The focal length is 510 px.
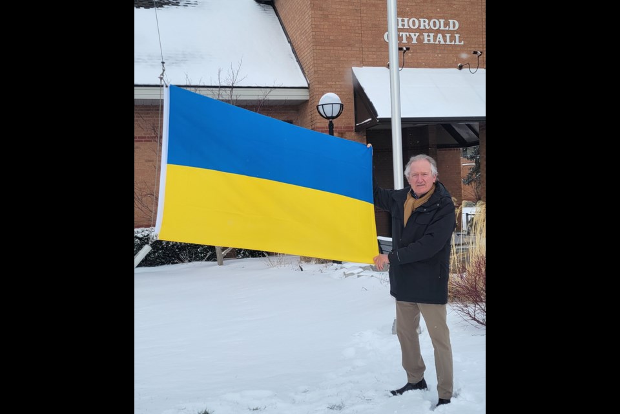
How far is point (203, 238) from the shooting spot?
141 inches

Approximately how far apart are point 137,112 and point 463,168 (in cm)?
2587

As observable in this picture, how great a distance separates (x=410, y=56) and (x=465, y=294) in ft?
27.3

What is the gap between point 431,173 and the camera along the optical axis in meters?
3.81

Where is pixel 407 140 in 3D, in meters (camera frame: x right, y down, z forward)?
(3.21, -2.20, 16.69)

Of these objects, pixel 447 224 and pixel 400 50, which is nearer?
pixel 447 224

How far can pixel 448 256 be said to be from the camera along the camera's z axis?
3840 mm

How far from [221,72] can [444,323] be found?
993cm

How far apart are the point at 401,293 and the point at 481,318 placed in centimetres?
235

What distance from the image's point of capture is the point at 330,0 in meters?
12.2

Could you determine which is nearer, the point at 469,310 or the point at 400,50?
the point at 469,310

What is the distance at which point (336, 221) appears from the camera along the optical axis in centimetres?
444

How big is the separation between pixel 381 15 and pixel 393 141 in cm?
779

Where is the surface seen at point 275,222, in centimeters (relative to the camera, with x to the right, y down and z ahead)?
(-28, 12, 406)

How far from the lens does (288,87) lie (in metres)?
12.4

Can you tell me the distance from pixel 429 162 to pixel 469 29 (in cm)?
1105

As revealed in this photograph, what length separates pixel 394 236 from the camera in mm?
4121

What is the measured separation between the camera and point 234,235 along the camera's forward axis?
3.79m

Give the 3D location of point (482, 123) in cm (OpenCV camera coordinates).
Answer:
(448, -216, 1323)

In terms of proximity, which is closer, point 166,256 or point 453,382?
point 453,382

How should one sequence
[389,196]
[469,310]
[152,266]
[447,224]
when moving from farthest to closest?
[152,266] → [469,310] → [389,196] → [447,224]

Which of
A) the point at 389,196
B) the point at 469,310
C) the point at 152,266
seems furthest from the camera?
the point at 152,266

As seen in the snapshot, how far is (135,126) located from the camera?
12.5 metres
